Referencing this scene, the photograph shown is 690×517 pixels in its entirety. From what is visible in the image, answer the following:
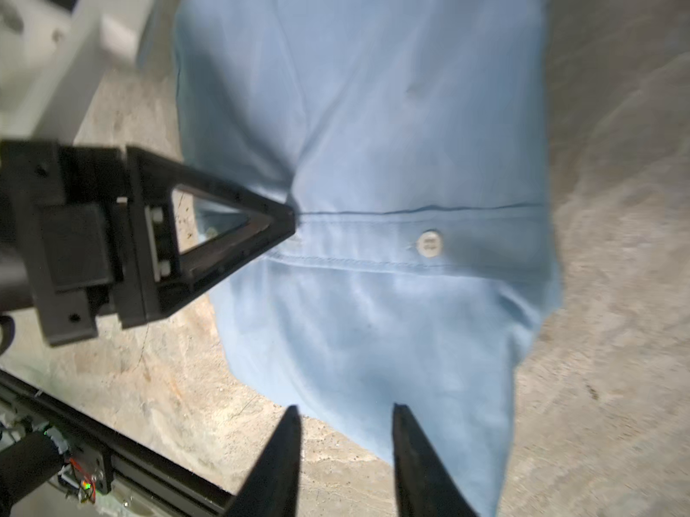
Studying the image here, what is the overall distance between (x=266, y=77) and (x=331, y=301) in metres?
0.120

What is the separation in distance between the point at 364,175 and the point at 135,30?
119mm

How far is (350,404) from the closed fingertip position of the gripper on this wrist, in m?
0.085

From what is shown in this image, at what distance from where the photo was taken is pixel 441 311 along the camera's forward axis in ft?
0.487

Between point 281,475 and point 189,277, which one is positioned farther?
point 189,277

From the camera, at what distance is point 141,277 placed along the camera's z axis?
0.110m

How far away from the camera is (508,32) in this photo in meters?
0.124

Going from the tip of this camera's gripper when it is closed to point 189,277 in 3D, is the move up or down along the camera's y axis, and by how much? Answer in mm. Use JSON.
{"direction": "up", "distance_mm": 42}

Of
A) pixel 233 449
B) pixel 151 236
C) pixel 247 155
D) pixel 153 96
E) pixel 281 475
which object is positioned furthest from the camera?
pixel 233 449

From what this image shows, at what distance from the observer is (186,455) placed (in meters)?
0.326

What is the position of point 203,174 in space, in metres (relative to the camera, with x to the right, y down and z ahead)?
(-0.061, -0.034, 0.124)

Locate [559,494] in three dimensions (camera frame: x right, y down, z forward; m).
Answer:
(0.139, 0.143, 0.190)

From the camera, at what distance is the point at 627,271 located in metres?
0.152

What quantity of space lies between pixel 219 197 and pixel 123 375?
1.064ft

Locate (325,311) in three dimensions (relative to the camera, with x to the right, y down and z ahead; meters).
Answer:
(-0.011, 0.028, 0.167)

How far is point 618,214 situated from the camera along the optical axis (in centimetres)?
14.8

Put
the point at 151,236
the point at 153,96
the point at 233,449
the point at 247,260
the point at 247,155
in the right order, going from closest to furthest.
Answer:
the point at 151,236, the point at 247,260, the point at 247,155, the point at 153,96, the point at 233,449

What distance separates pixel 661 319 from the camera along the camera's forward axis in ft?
0.496

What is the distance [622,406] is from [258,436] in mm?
276

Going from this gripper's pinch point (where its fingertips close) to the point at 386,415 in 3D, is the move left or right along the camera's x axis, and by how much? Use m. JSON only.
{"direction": "right", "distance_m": 0.025}

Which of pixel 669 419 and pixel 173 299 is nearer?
pixel 173 299

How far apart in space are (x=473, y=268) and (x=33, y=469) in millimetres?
565

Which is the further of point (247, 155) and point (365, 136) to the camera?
point (247, 155)

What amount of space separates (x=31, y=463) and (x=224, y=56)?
20.59 inches

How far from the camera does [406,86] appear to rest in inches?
5.23

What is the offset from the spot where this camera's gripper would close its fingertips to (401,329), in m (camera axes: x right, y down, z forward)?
(0.032, -0.014, 0.061)

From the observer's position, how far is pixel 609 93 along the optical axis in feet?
0.455
